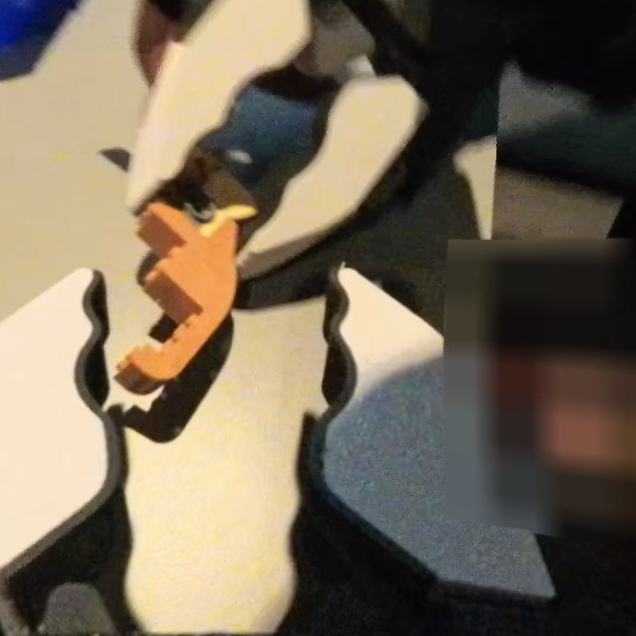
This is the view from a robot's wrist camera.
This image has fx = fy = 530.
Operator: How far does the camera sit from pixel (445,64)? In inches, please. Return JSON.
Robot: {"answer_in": 7.3}
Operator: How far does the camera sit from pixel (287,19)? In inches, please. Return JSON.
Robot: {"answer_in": 6.5}
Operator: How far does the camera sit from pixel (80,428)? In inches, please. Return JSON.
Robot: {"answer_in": 3.0}
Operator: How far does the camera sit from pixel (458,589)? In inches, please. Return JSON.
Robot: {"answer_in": 2.5}
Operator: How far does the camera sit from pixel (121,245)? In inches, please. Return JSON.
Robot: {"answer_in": 8.2}
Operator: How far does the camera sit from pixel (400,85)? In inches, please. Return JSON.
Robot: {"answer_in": 7.2}
